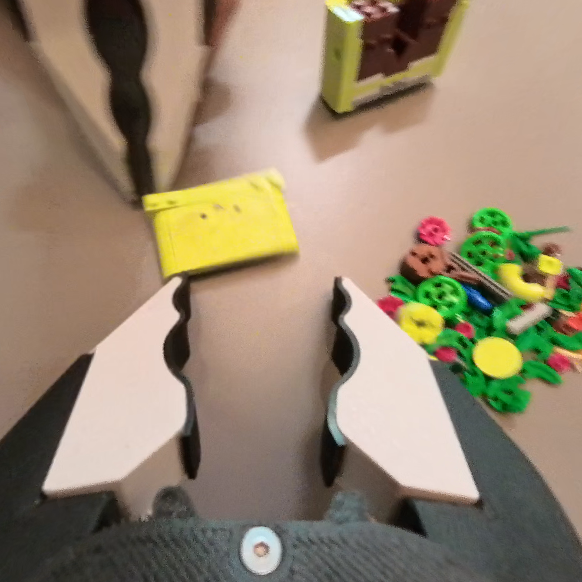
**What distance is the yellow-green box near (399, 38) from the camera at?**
7.2 in.

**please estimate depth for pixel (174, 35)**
Pixel (174, 35) sits about 5.4 in away.

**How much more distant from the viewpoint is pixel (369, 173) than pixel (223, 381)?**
Something like 1.6 in.

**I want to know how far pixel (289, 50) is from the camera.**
Maybe 8.3 in.

